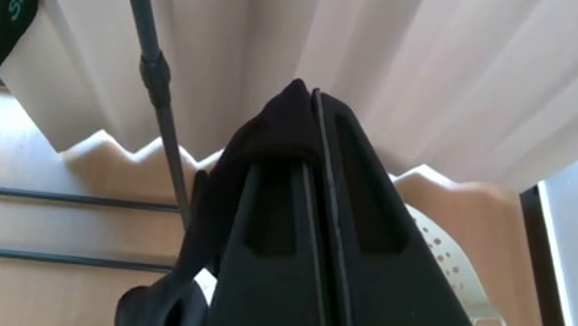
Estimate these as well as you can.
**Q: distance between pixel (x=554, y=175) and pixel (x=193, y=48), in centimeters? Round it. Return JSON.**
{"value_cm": 98}

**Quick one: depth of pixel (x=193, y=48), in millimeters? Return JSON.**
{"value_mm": 931}

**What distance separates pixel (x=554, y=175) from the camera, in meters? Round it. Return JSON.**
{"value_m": 1.25}

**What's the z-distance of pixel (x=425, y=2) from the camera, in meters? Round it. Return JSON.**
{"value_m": 0.77}

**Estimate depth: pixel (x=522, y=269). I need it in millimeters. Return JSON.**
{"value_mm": 1365}

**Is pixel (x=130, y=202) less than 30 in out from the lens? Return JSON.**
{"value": false}

